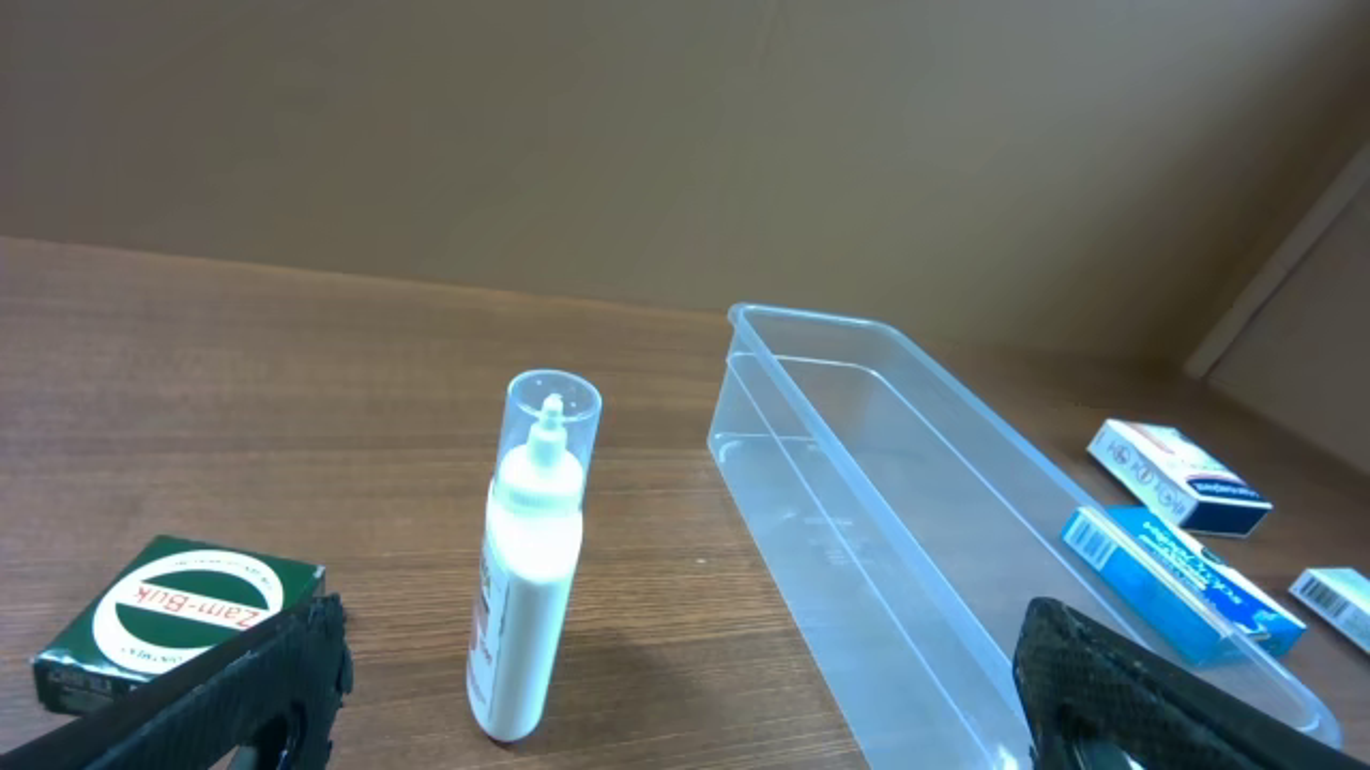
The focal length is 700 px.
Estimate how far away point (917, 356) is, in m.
0.458
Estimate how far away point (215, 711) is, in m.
0.069
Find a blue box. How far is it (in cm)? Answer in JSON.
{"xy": [1186, 591], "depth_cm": 29.2}
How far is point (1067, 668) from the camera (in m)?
0.083
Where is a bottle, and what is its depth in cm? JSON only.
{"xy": [529, 548], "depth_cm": 21.4}
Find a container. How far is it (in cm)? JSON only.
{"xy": [883, 546], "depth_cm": 28.6}
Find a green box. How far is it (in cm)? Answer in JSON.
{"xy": [193, 591], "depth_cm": 25.3}
